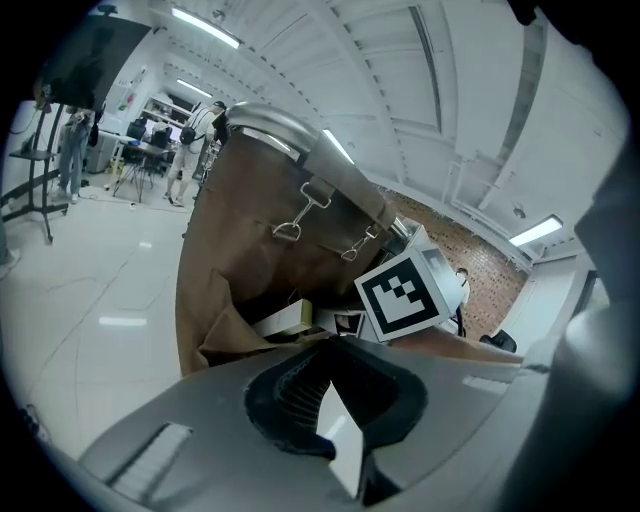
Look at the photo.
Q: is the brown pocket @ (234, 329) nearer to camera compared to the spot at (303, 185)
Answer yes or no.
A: No.
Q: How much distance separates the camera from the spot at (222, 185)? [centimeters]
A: Around 11.8cm.
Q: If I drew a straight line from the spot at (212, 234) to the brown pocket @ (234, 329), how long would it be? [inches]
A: Around 4.4in.
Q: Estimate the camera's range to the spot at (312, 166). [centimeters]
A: Around 11.5cm.
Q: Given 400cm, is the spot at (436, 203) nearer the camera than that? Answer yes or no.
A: Yes.
